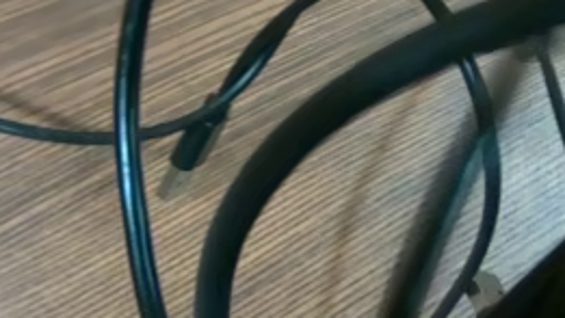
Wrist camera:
| depth reading for the spot at pixel (x=55, y=163) (millimetres) | 232 |
| the spot at pixel (x=386, y=204) z-depth (millimetres) | 251 |
| distance camera to the spot at pixel (x=349, y=146) (millimetres) | 254 |
| d(the spot at pixel (x=234, y=3), the spot at pixel (x=260, y=100)) (millimetres) | 37 |
| measured distance the spot at pixel (x=364, y=126) to the spot at pixel (x=55, y=163) (millimetres) | 104 |
| distance between the spot at pixel (x=537, y=156) and the spot at pixel (x=386, y=204) (millimetres) | 69 |
| the spot at pixel (x=364, y=126) depth value (millimetres) | 258 |
